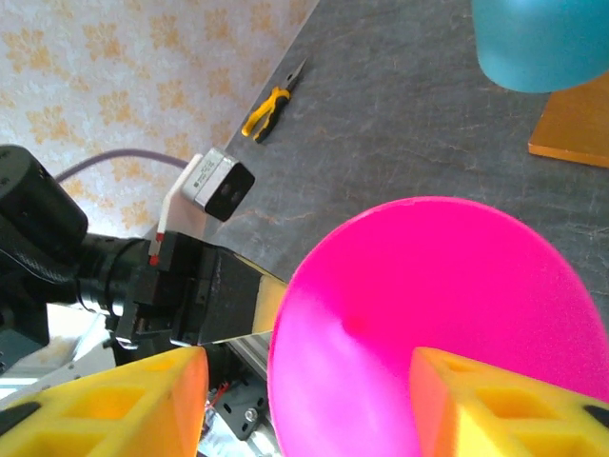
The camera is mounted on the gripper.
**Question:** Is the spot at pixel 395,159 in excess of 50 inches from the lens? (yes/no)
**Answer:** No.

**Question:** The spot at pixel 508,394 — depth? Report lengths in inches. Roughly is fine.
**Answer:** 3 inches.

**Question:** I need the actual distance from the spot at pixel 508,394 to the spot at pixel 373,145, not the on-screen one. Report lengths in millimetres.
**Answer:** 445 millimetres.

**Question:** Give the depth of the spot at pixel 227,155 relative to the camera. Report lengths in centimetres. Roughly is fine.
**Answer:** 25 centimetres.

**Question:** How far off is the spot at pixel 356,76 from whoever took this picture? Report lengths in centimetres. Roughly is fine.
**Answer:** 55 centimetres.

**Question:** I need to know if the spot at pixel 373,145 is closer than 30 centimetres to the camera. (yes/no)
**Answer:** No.

